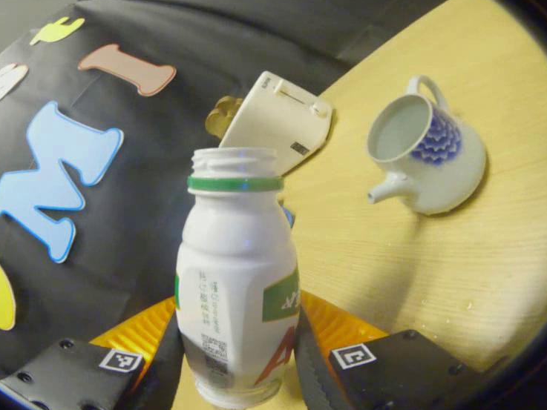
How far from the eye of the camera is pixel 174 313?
0.345ft

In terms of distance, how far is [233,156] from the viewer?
8.3cm

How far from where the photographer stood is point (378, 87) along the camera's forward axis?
348 mm

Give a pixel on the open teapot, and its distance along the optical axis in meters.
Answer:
(424, 150), 0.128 meters

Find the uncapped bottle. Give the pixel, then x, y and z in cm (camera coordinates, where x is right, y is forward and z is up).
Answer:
(237,268), at (-1.2, 7.8, -2.5)

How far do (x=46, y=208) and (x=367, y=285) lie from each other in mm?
614

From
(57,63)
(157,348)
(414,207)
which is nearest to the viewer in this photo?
(157,348)

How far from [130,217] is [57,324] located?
417mm

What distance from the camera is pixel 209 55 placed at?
0.53 metres

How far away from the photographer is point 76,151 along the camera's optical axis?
36.8 cm

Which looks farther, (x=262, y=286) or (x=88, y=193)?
(x=88, y=193)

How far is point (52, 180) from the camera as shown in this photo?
0.34 meters

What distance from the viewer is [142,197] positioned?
434 millimetres

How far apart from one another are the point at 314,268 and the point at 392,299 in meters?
0.14

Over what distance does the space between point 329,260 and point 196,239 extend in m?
0.24

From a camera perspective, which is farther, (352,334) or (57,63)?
(57,63)

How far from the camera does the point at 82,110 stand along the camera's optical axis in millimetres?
379

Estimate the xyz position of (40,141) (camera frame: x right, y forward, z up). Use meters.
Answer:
(-0.546, 0.327, 0.167)

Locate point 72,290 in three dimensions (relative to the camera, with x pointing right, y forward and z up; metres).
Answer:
(-0.444, 0.355, -0.241)
